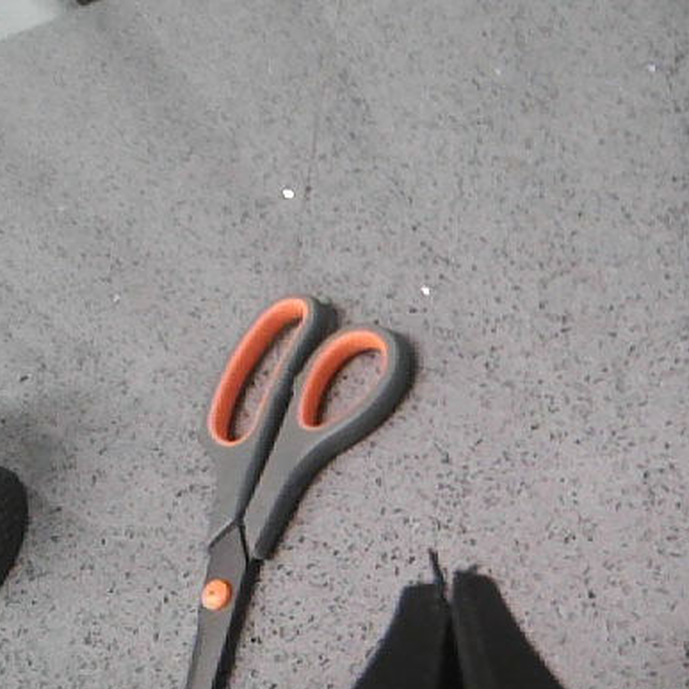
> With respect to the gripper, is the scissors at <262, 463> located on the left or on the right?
left
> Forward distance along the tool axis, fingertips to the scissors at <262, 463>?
approx. 18.5cm
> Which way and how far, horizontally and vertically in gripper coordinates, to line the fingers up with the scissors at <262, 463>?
left: 6.6cm / down: 5.6cm
